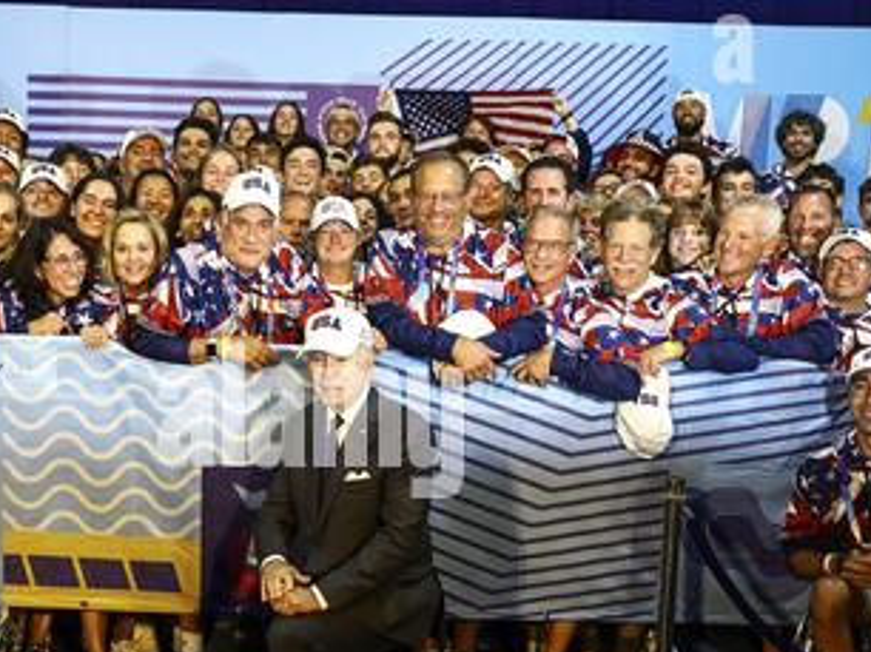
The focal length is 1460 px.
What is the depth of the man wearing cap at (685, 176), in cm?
770.3
